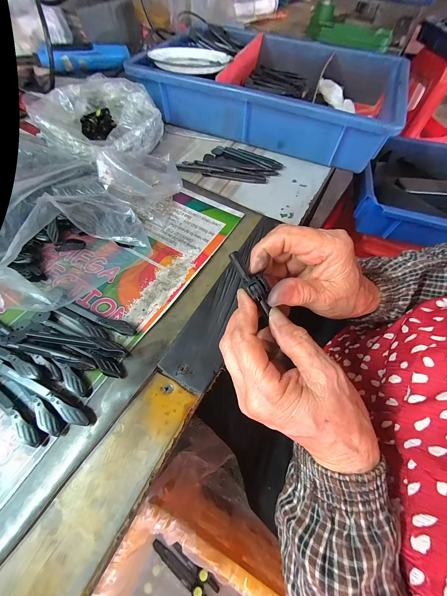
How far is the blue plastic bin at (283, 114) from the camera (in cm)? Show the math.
Opposite edges: (125, 70), (405, 120)
Physical size across the line of sight ≈ 52.8 cm
Apparent size = sqrt((405 - 125)^2 + (120 - 70)^2) = 284 px
Focal length ≈ 230 px
Depth = focal length * physical size / apparent size = 230 * 52.8 / 284 = 42.8 cm
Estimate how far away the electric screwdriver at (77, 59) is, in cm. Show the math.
Opposite edges: (39, 60), (130, 56)
Physical size across the line of sight ≈ 17.8 cm
Apparent size = sqrt((130 - 39)^2 + (60 - 56)^2) = 91 px
Depth = focal length * physical size / apparent size = 230 * 17.8 / 91 = 45.0 cm
